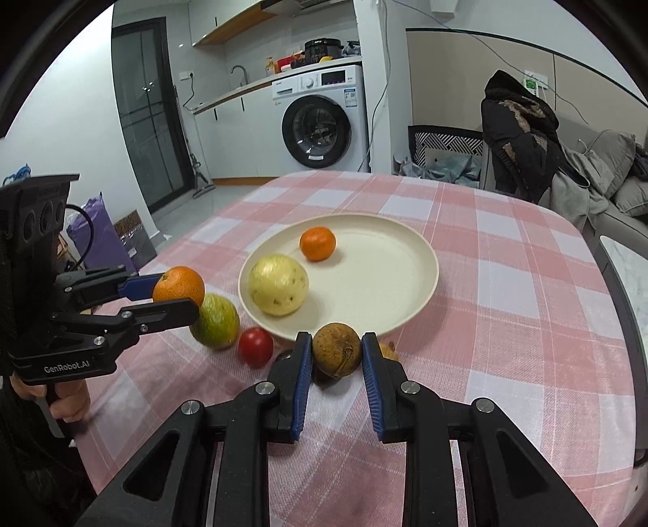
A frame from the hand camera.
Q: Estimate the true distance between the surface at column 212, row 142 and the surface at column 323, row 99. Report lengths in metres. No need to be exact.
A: 1.39
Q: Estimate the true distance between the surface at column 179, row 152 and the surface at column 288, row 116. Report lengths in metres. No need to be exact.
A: 1.45
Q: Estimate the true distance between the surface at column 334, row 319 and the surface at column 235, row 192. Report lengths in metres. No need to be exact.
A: 2.17
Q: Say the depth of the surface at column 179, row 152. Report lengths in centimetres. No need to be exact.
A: 192
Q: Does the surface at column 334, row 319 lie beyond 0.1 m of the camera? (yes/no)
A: yes
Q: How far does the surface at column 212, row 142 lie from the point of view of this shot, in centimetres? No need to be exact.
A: 192
